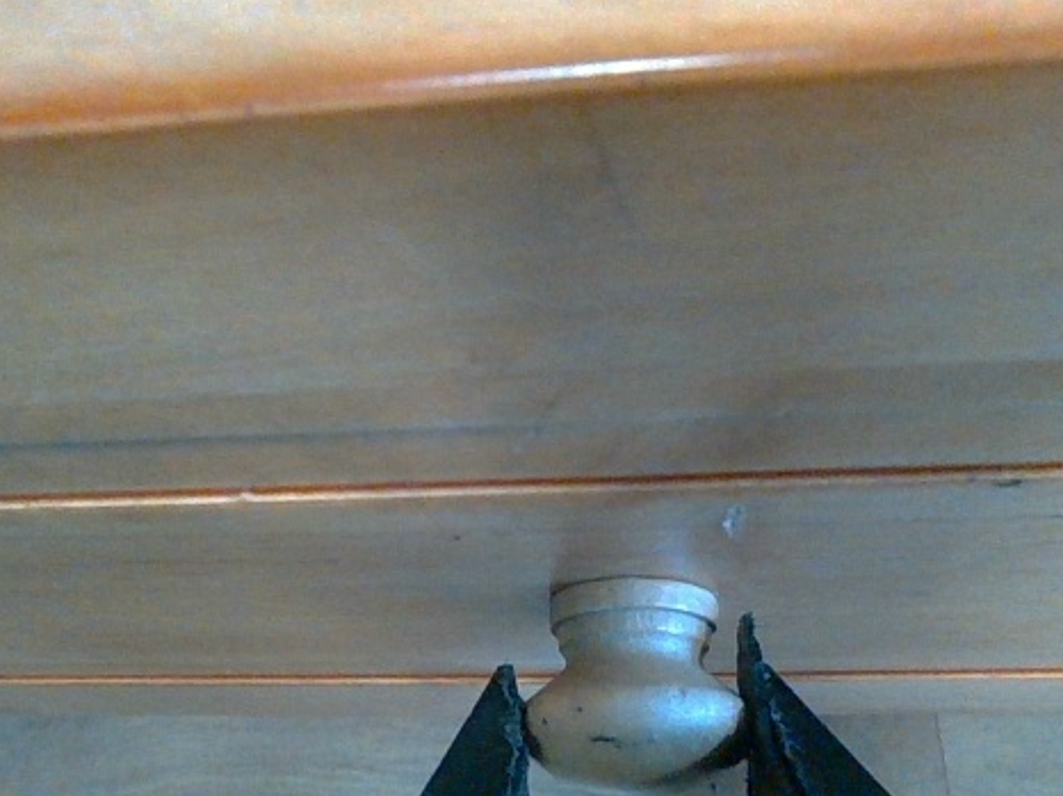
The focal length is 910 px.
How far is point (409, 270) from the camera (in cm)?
5.2
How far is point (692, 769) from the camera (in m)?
0.086
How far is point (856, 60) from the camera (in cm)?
4.1
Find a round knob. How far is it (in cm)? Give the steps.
Pixel: (635, 717)
Endpoints: (634, 578), (634, 785)
Span in the image = 785 - 578 = 207 px
Physical span: about 2.0 cm
Distance from the camera = focal length * physical span / span in the image = 910 * 2.0 / 207 = 8.8 cm
